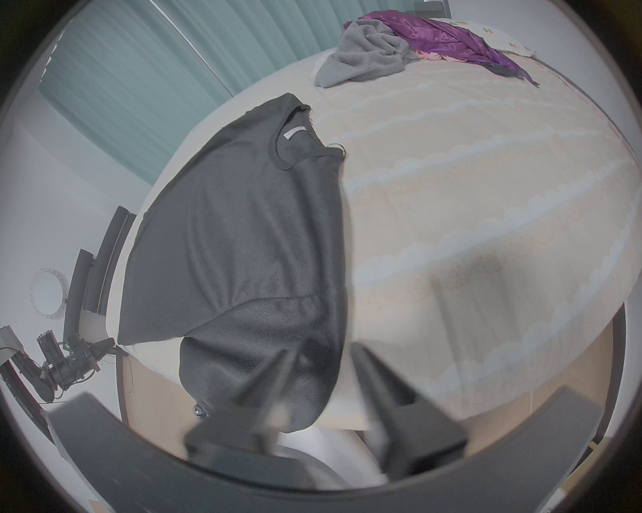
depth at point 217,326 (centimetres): 16.7
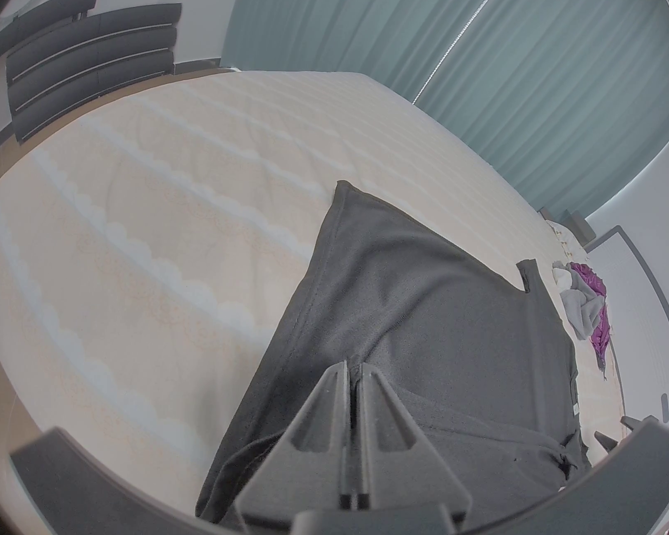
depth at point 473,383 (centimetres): 16.8
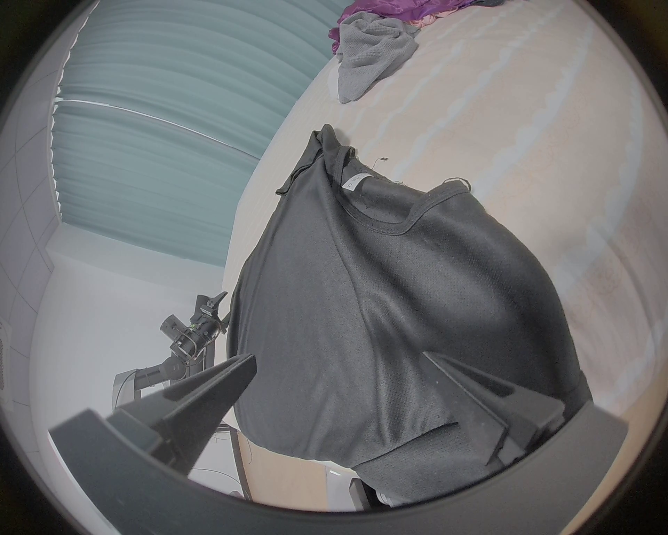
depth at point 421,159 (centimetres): 13.8
